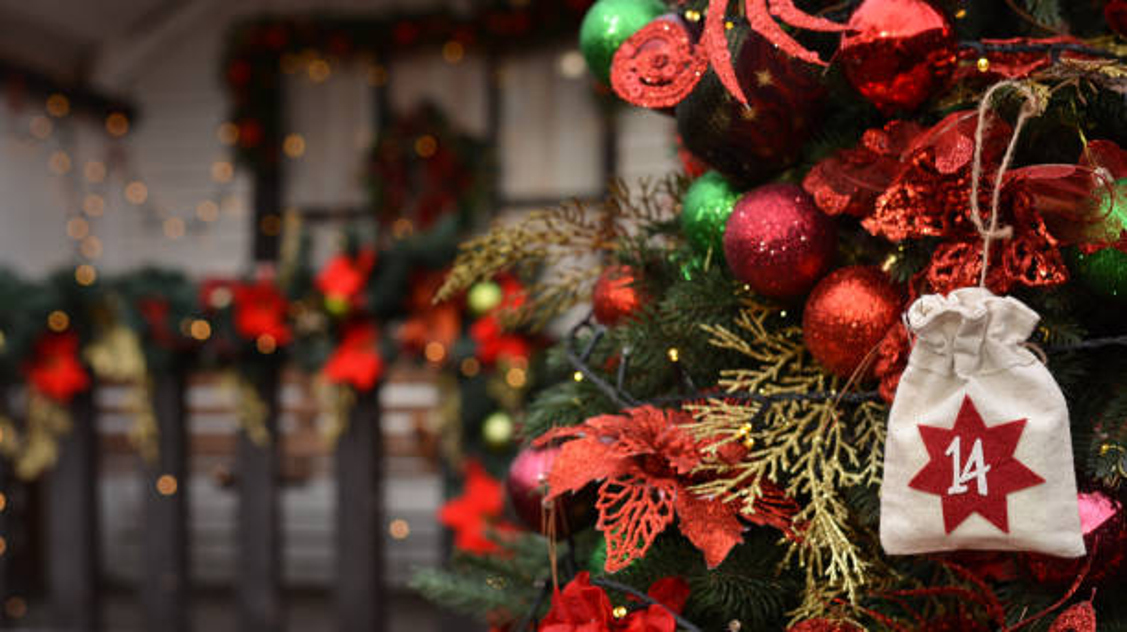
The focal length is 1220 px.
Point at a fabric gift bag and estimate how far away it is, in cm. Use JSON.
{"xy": [976, 435], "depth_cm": 58.9}
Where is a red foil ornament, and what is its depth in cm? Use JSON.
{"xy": [779, 240], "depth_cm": 68.4}
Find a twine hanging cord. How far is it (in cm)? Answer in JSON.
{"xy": [980, 131], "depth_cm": 59.5}
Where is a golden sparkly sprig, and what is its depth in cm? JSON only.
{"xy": [792, 450], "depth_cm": 71.5}
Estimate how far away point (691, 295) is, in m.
0.755
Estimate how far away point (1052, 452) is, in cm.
57.7
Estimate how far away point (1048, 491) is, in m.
0.575
